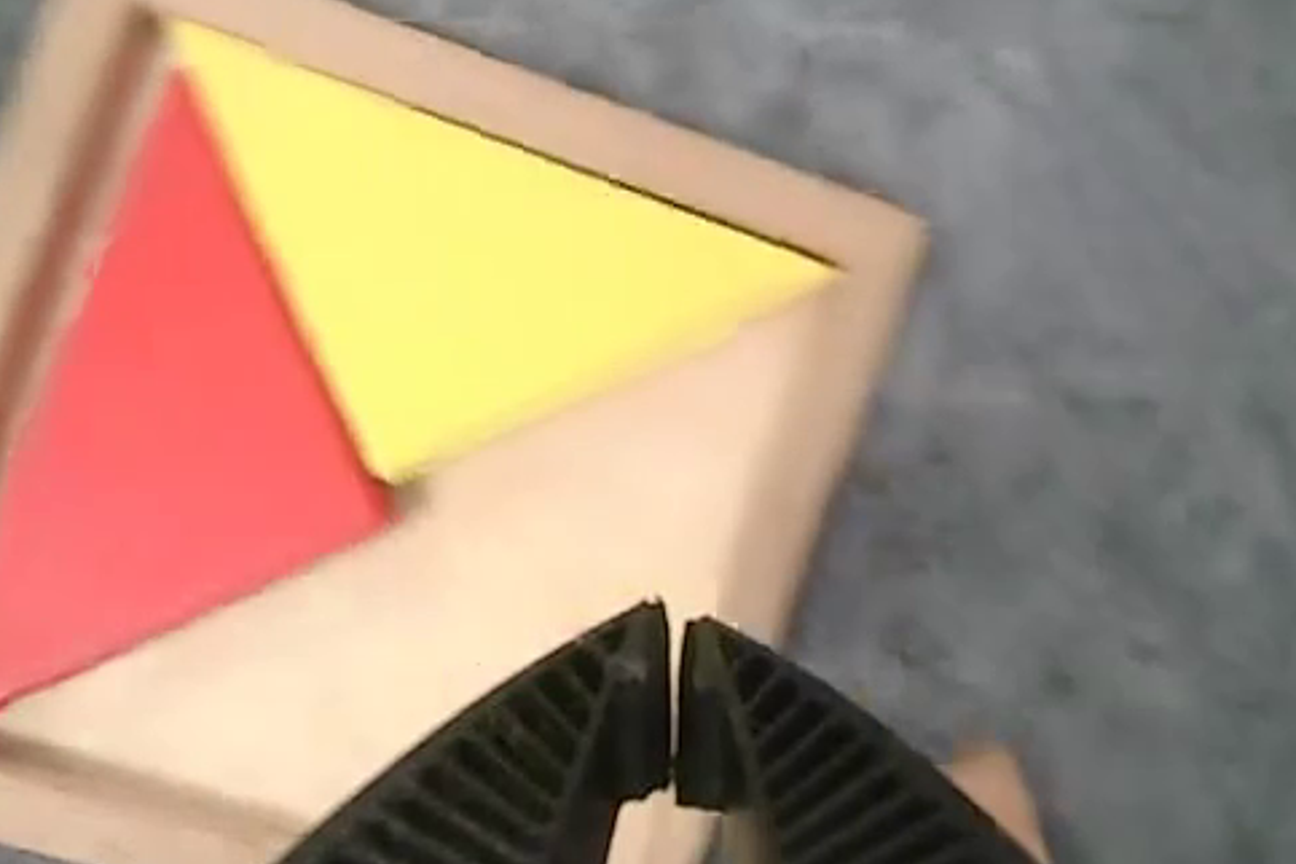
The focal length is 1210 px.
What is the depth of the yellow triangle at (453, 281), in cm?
16.5
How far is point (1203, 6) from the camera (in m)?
0.182
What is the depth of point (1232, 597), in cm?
18.5
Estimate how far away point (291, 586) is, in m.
0.170
